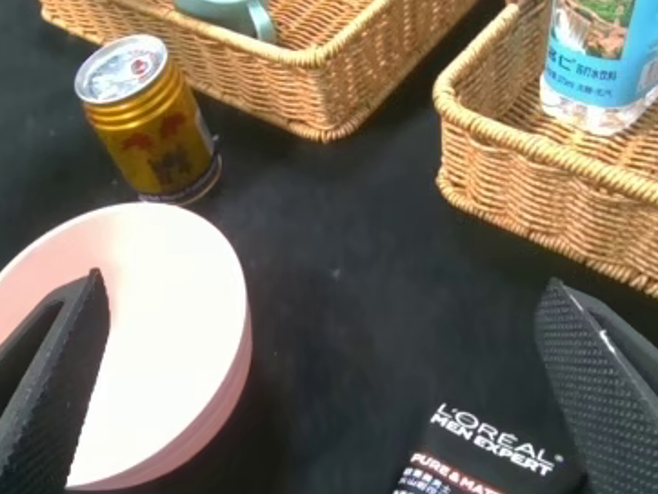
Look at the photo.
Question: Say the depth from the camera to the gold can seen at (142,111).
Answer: 34.3 centimeters.

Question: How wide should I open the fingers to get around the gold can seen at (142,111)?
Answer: 6.1 centimeters.

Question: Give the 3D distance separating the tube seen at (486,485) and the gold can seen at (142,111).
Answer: 27.1 centimeters.

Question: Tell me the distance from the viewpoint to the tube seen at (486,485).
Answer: 24.8 centimeters.

